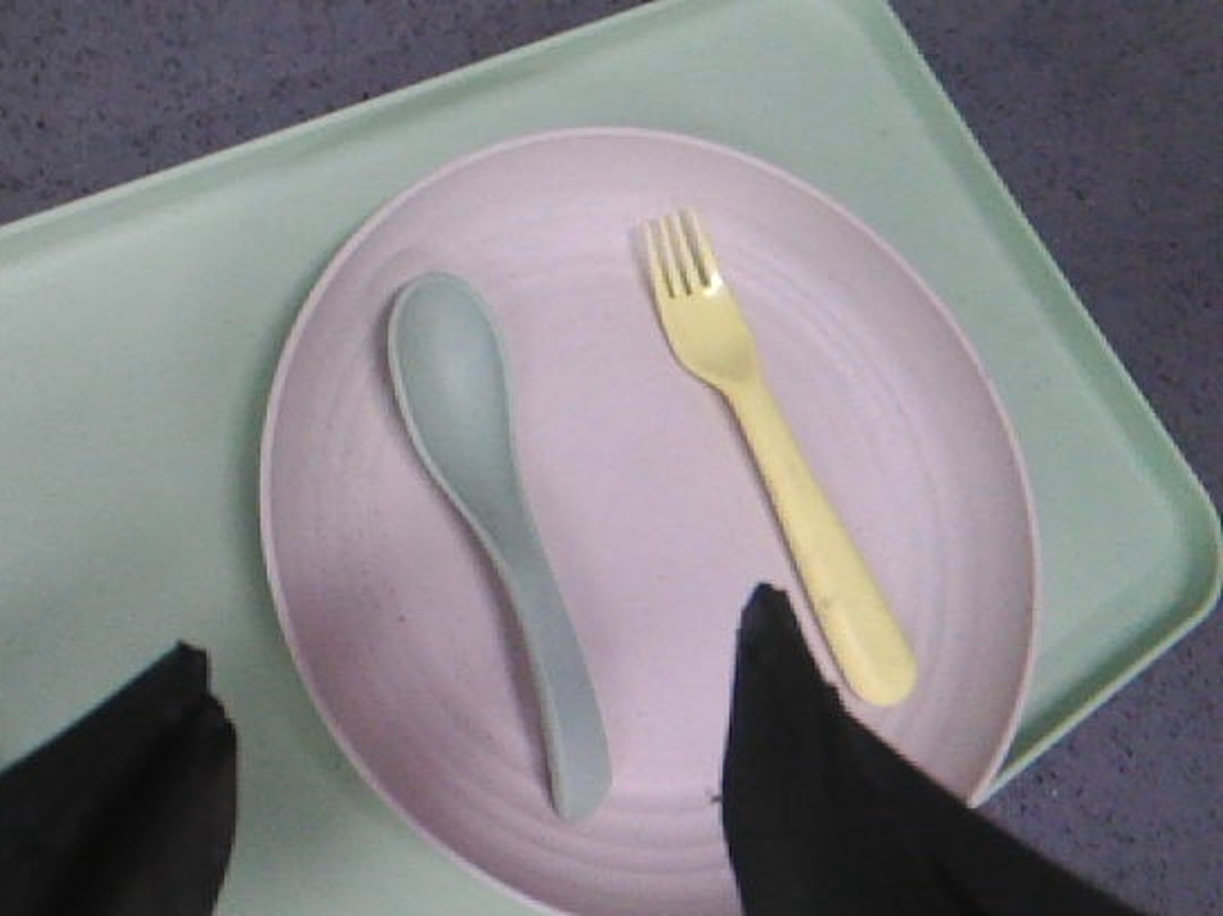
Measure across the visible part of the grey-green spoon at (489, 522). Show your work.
Real size ≈ 14.6 cm
Endpoints: (424, 277), (568, 817)
Size in pixels = √((568 − 424)² + (817 − 277)²) = 559 px
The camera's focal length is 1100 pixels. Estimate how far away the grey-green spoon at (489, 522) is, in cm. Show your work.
Distance = focal length × real size ÷ size in pixels = 1100 × 14.6 ÷ 559 = 28.7 cm
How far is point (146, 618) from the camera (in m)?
0.268
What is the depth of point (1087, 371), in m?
0.383
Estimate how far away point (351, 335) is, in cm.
29.7
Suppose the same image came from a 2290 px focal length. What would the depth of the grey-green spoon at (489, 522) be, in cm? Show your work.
Distance = focal length × real size ÷ size in pixels = 2290 × 14.6 ÷ 559 = 59.8 cm
